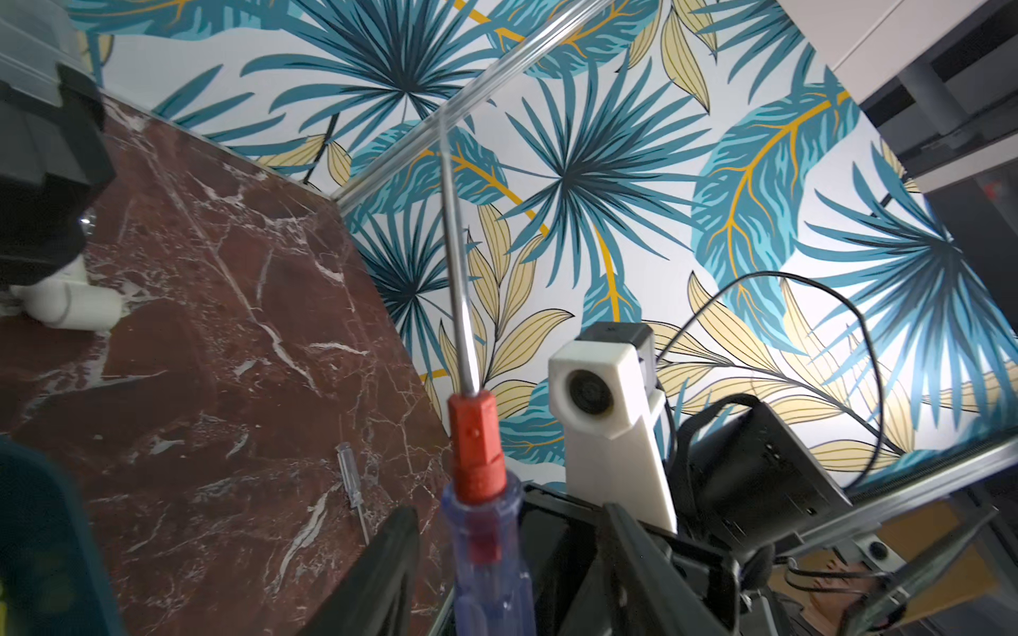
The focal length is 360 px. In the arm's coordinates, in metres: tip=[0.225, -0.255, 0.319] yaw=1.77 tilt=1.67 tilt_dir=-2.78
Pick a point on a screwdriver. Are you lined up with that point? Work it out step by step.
Screwdriver: at (482, 497)
Going straight down, the gripper lands: below the image
Gap right in the image: about -0.015 m
Gap up in the image: about -0.009 m (measured parallel to the ground, though from here the point appears above the landing spot)
Image right, in the arm's axes = (cos(yaw), sin(yaw)) = (cos(1.77), sin(1.77)) = (-0.198, 0.980)
Image up, in the arm's axes = (-sin(yaw), cos(yaw)) = (-0.980, -0.198)
Move = gap right * image right + gap up * image up = -0.015 * (-0.198, 0.980) + (-0.009) * (-0.980, -0.198) = (0.012, -0.013) m
Target = tip + move = (0.225, -0.255) + (0.012, -0.013) = (0.237, -0.268) m
Length of the move = sqrt(0.012^2 + (-0.013)^2) = 0.018 m
Lined up (within 0.02 m)? 0.018 < 0.02, so yes
